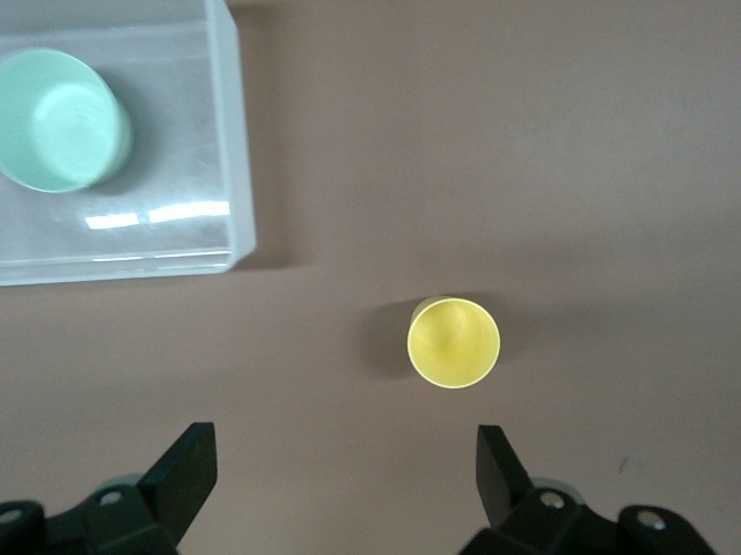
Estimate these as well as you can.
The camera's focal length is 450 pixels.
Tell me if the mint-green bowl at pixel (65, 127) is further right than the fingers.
No.
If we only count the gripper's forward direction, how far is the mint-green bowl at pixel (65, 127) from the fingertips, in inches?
10.9 inches.
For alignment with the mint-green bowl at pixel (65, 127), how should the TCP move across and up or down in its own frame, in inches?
11.2 inches to the left, 7.4 inches up.
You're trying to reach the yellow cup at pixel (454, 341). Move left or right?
Right.
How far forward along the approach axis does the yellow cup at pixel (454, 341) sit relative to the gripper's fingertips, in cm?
27.7 centimeters.
